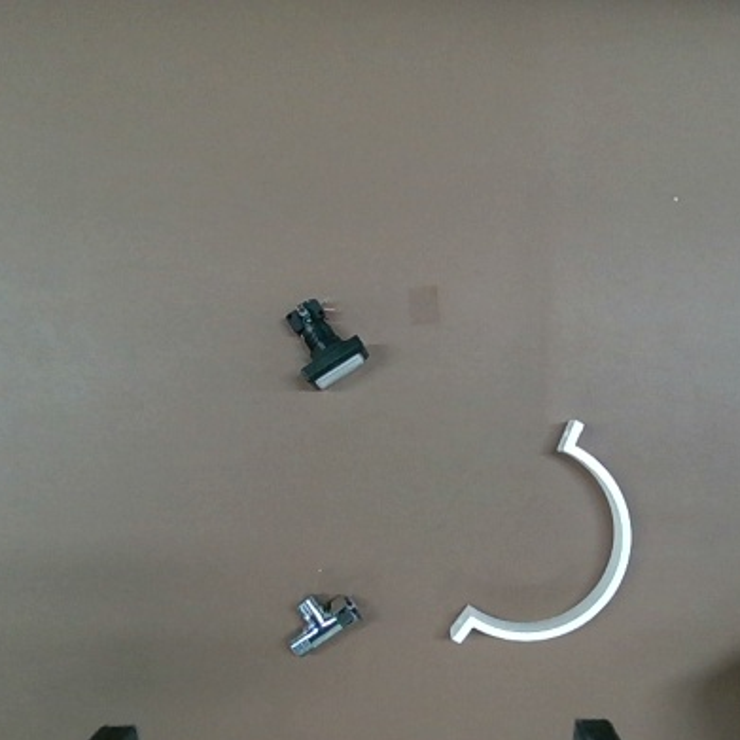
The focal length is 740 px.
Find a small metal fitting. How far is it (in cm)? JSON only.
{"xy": [328, 619], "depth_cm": 56.6}
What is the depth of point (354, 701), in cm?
58.5
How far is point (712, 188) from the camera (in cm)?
57.1
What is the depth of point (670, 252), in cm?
57.3
